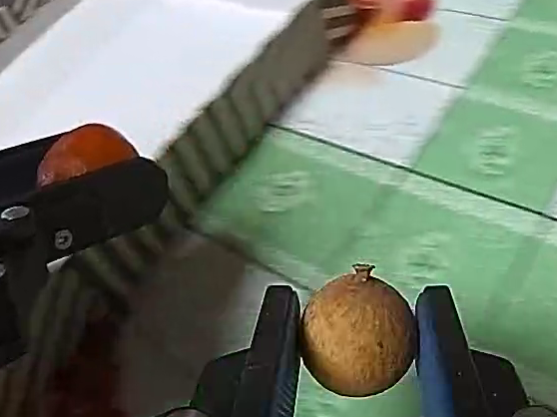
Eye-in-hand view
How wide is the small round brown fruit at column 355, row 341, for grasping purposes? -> 0.9 in or so.
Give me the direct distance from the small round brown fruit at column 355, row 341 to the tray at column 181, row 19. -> roughly 11.3 in
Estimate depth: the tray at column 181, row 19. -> Around 13.8 in.
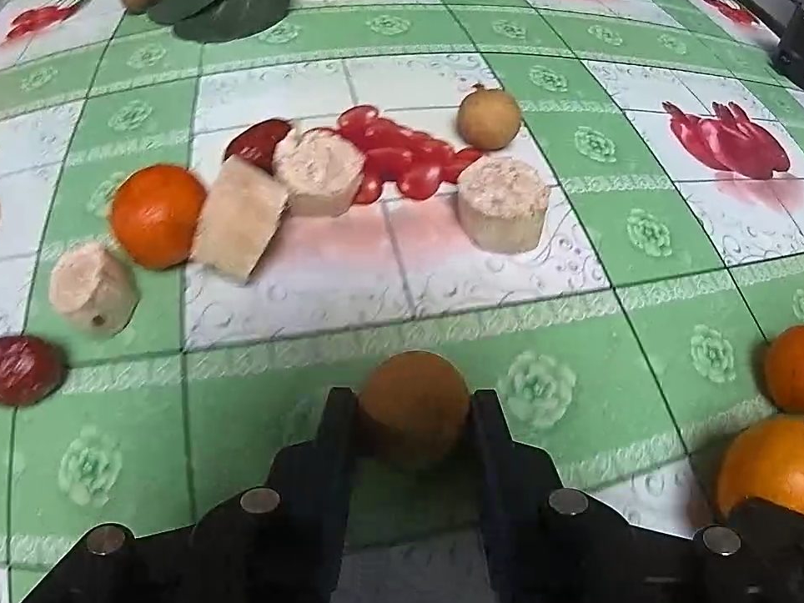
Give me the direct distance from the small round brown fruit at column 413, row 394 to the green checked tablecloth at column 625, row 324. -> roughly 3.3 in
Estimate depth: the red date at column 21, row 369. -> Around 4.4 in.
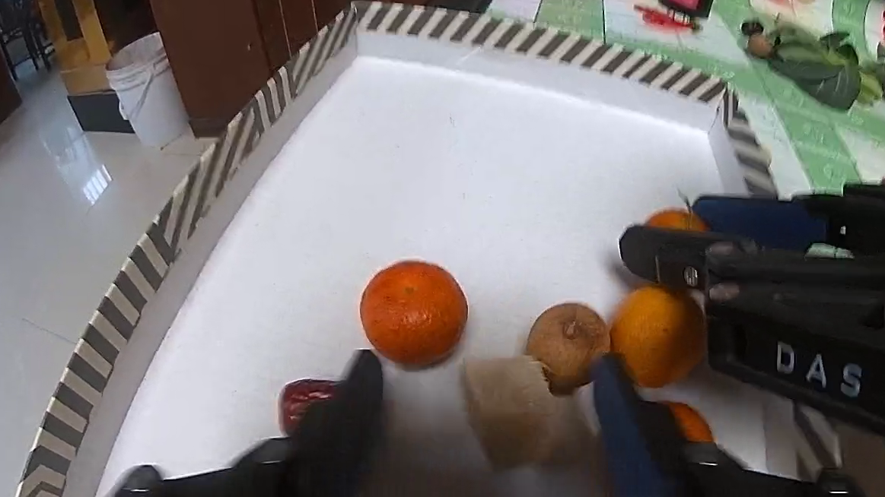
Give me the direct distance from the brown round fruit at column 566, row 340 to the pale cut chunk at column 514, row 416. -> roughly 1.1 in
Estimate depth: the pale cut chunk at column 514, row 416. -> Around 4.6 in.
